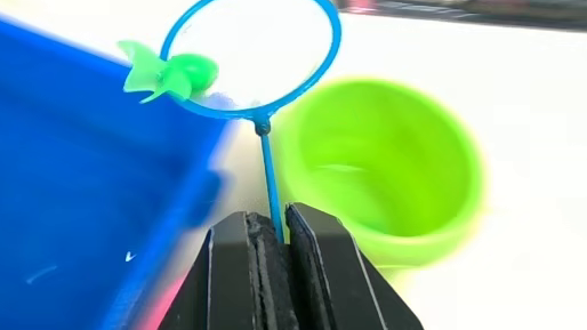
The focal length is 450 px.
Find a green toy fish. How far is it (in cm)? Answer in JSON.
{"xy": [185, 75], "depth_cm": 15.9}
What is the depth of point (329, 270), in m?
0.07
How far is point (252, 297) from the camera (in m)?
0.06
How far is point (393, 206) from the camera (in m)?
0.27
